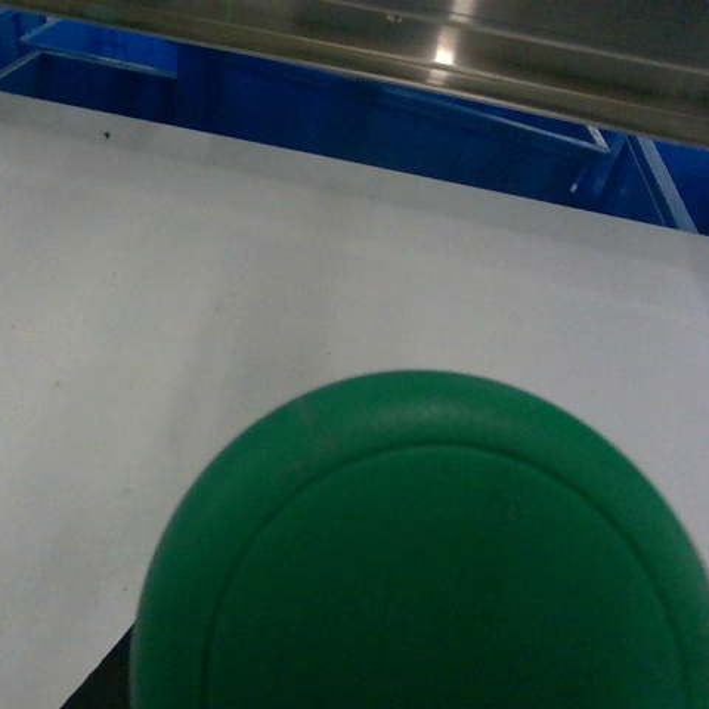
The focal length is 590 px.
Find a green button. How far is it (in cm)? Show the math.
Position in the image: (435, 547)
Endpoints: (161, 539), (690, 539)
Size in pixels = 690 − 161 = 529 px
Real size ≈ 6.1 cm
Distance = focal length × real size ÷ size in pixels = 590 × 6.1 ÷ 529 = 6.8 cm
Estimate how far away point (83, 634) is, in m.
0.220
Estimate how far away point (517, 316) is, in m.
0.337
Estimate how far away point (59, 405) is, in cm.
27.6
